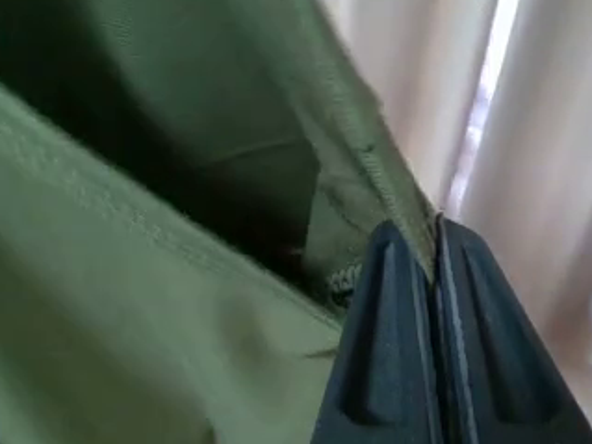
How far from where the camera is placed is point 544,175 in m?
0.795

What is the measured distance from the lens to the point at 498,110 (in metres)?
0.770

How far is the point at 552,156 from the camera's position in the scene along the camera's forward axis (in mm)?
767

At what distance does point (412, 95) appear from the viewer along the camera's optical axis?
84.6 cm

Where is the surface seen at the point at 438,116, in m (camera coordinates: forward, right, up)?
(0.842, 0.203, 0.150)

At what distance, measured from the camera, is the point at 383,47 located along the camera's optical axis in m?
0.815

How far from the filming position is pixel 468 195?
0.896m

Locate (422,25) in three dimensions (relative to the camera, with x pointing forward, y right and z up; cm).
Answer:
(76.0, 16.1, 24.8)

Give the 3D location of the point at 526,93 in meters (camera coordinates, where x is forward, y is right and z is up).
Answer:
(0.731, 0.288, 0.161)

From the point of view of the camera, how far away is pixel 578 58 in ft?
2.176

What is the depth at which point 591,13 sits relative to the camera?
0.625 meters

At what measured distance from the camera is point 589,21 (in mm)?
630
